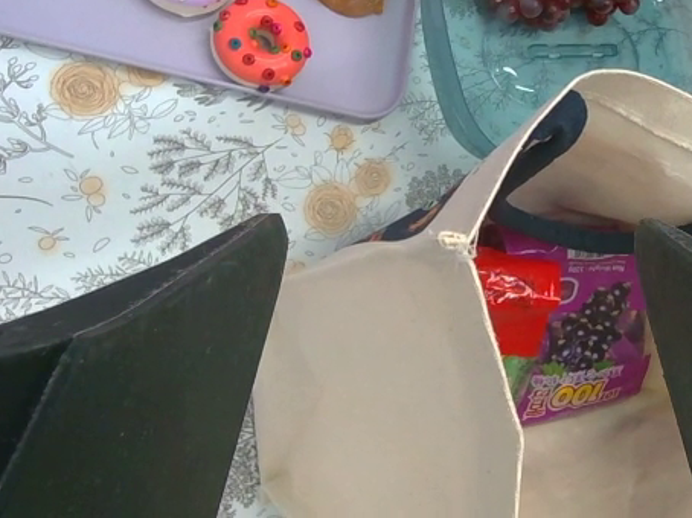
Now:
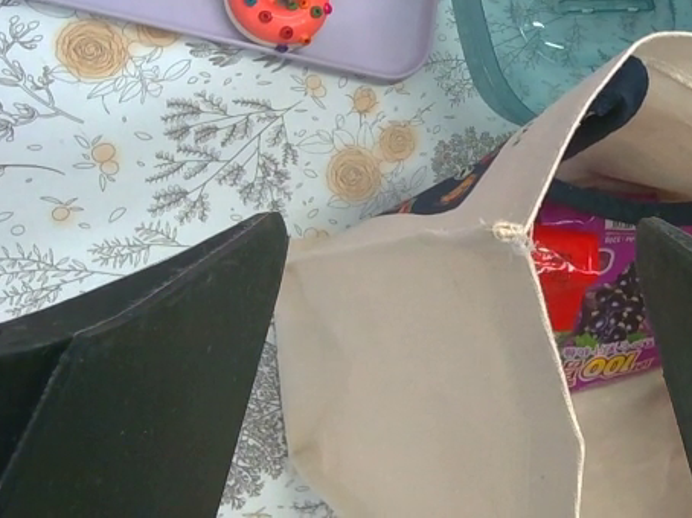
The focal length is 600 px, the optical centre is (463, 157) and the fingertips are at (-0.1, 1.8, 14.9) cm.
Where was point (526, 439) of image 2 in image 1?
[475, 438]
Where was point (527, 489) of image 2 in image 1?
[476, 487]
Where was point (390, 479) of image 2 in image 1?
[355, 492]
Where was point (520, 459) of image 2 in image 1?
[470, 458]
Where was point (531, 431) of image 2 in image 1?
[479, 430]
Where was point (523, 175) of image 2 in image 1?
[472, 196]
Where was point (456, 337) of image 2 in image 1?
[413, 347]
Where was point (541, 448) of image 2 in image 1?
[488, 445]
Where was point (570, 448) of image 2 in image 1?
[512, 442]
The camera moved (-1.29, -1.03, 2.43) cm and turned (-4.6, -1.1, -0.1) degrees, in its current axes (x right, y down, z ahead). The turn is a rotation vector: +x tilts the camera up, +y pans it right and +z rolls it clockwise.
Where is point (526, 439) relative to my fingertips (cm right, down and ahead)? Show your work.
Match in image 1: (475, 438)
Lens distortion: small
With the camera's turn undone = (475, 438) rotated by (4.6, 1.1, 0.1) degrees = (486, 381)
Shift in y = 381 - 439 = -58 px
Pixels from centre = 381 - 157 = 224 px
Depth = (focal length · move down - pixels from centre · move ahead) / shift = (600 · (-1.03) - 224 · 2.43) / (-58) = (-618 - 544.32) / (-58) = -1162.32 / (-58) = 20.0 cm
Right of the camera = (x - centre x) · depth / focal length = (526 - 463) · 20.0 / 600 = 2.1 cm
Down from the camera = (y - centre y) · depth / focal length = (439 - 157) · 20.0 / 600 = 9.4 cm
Offset = (right, down, depth) - fingertips = (2.1, 9.4, 20.0) - (-0.1, 1.8, 14.9) = (2.2, 7.6, 5.1) cm
Between the fingers? no
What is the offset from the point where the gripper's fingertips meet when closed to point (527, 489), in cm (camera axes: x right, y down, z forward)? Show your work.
Match in image 1: (476, 487)
Lens distortion: small
With the camera's turn undone = (476, 487) rotated by (4.6, 1.1, 0.1) degrees = (486, 427)
Shift in y = 427 - 489 = -62 px
Pixels from centre = 427 - 157 = 270 px
Depth = (focal length · move down - pixels from centre · move ahead) / shift = (600 · (-1.03) - 270 · 2.43) / (-62) = (-618 - 656.1) / (-62) = -1274.1 / (-62) = 20.5 cm
Right of the camera ≈ 2.2 cm
Down from the camera ≈ 11.5 cm
Offset = (right, down, depth) - fingertips = (2.2, 11.5, 20.5) - (-0.1, 1.8, 14.9) = (2.3, 9.7, 5.6) cm
Between the fingers? no
